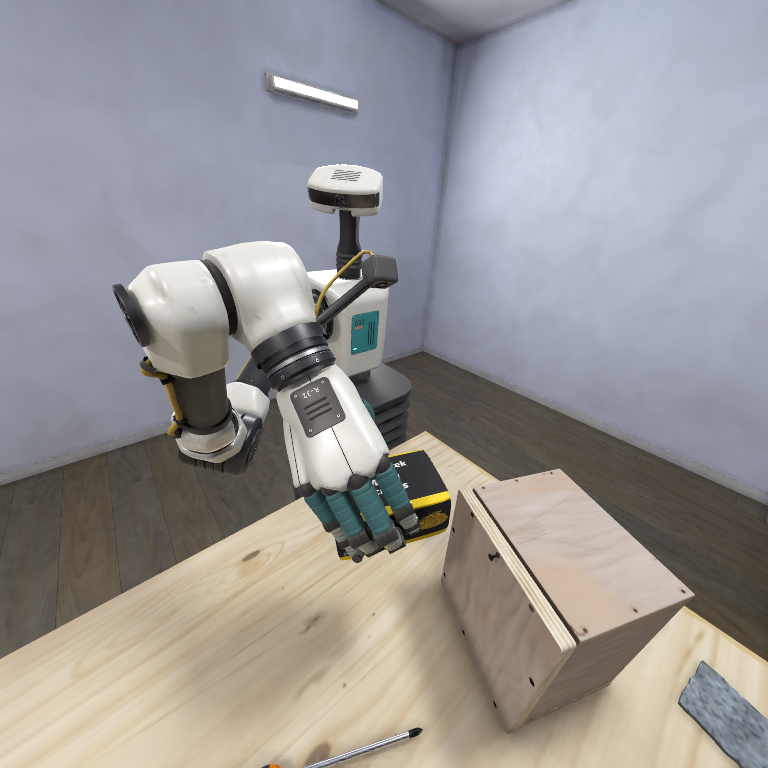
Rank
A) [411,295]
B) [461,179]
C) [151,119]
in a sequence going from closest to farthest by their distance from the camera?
[151,119] → [461,179] → [411,295]

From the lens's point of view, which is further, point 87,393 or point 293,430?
point 87,393

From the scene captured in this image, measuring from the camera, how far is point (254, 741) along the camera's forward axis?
339 millimetres

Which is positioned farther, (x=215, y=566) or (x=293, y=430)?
(x=215, y=566)

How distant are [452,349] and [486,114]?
197.1 cm

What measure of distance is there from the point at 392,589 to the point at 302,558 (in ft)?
0.509

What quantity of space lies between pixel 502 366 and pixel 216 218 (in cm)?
253.8

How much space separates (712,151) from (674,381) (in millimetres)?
1278

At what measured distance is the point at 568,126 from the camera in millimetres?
2079

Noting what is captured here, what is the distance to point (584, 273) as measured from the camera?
2.245 m

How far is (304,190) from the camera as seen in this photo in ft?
7.099

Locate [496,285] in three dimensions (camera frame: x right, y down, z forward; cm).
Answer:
(100.2, -87.7, 278.3)

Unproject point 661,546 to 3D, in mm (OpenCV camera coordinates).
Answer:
(1412, 827, 1590)

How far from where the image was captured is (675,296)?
1914 millimetres

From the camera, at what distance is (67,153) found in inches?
56.75

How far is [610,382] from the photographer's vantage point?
231.3 centimetres

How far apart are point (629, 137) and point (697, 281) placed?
3.117 ft

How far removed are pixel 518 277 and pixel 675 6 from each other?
4.930 ft

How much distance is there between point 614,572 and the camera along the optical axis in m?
0.308

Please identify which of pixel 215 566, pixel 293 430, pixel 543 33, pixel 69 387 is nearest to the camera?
pixel 293 430

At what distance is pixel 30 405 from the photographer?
1699 millimetres

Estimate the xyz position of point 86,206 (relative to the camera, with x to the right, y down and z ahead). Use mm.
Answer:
(-1470, -877, 1544)

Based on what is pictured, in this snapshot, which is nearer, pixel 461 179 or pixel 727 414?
pixel 727 414
